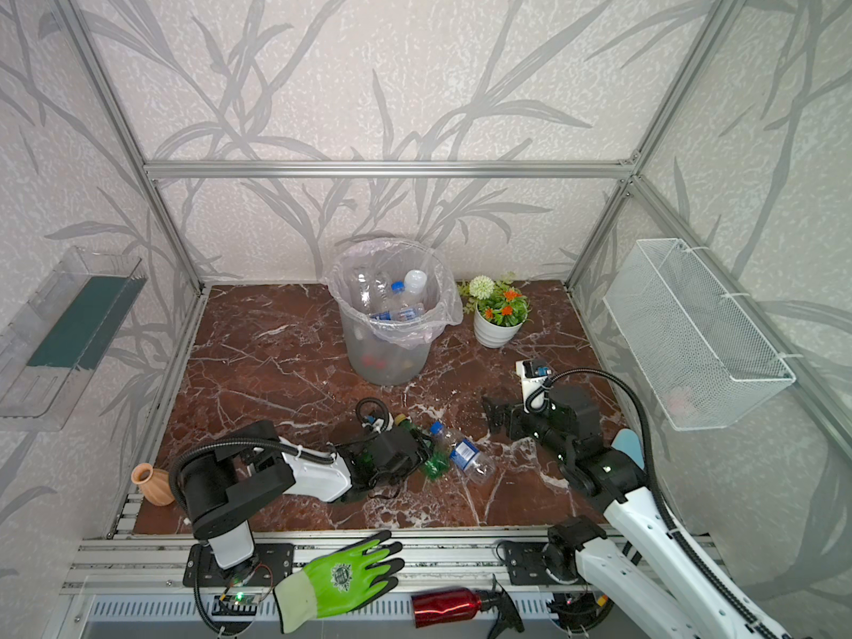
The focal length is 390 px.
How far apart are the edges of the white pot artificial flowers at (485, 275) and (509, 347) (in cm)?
21.0
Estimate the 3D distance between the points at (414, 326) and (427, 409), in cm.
28.6
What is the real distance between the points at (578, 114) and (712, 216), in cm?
34.6
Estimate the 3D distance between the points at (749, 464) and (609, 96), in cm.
77.7
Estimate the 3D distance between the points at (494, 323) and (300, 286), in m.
0.594
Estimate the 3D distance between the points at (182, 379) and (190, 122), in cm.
62.2
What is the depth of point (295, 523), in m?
0.806
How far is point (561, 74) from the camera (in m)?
0.825
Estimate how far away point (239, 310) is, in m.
1.173
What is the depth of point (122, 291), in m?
0.715
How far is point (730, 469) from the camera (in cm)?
74.0
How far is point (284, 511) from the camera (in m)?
0.818
